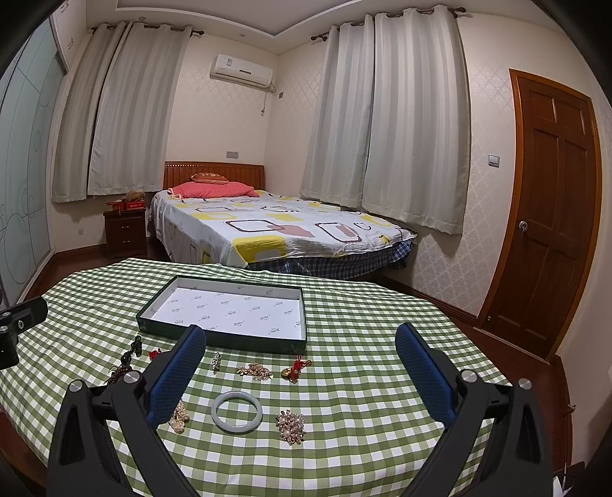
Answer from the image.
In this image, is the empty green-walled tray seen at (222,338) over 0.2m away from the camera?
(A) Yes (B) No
A
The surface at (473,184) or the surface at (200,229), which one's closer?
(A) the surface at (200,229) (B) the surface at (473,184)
A
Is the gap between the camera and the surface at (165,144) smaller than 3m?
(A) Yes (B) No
A
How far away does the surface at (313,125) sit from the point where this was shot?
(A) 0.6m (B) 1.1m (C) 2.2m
C
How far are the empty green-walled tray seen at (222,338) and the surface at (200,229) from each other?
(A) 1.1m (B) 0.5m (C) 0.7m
C
